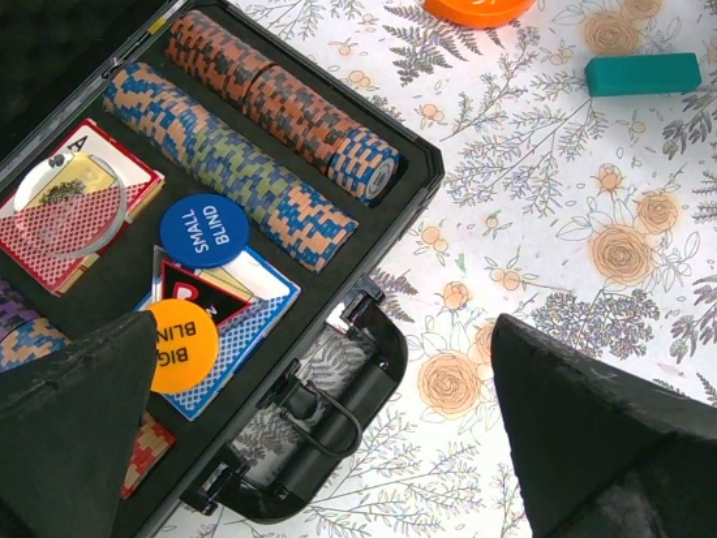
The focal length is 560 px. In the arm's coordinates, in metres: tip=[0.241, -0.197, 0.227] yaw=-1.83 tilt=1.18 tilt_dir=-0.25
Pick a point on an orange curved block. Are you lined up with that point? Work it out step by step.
Orange curved block: pixel (472, 1)
Spot straight below the gripper: (328, 386)
Offset right in the picture ≈ 0.107 m
Offset up in the picture ≈ 0.279 m
Picture right, in the arm's axes = (cos(yaw), sin(yaw)) = (cos(-1.83), sin(-1.83)) = (-0.256, -0.967)
Picture up, in the arm's axes = (-sin(yaw), cos(yaw)) = (0.967, -0.256)
Move = offset right × picture right + offset up × picture up = 0.107 × (-0.256, -0.967) + 0.279 × (0.967, -0.256) = (0.242, -0.175) m
Target = tip + move = (0.241, -0.197) + (0.242, -0.175) = (0.483, -0.372) m
Length of the move = √(0.242² + (-0.175)²) = 0.299 m
Lined up (within 0.02 m)? 0.299 ≥ 0.02, so no
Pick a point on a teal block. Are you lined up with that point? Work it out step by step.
Teal block: pixel (664, 73)
Spot straight below the gripper: (328, 386)
Offset right in the picture ≈ 0.239 m
Offset up in the picture ≈ 0.217 m
Picture right, in the arm's axes = (cos(yaw), sin(yaw)) = (cos(-1.83), sin(-1.83)) = (-0.256, -0.967)
Picture up, in the arm's axes = (-sin(yaw), cos(yaw)) = (0.967, -0.256)
Move = offset right × picture right + offset up × picture up = 0.239 × (-0.256, -0.967) + 0.217 × (0.967, -0.256) = (0.149, -0.287) m
Target = tip + move = (0.241, -0.197) + (0.149, -0.287) = (0.390, -0.484) m
Length of the move = √(0.149² + (-0.287)²) = 0.323 m
Lined up (within 0.02 m)? 0.323 ≥ 0.02, so no
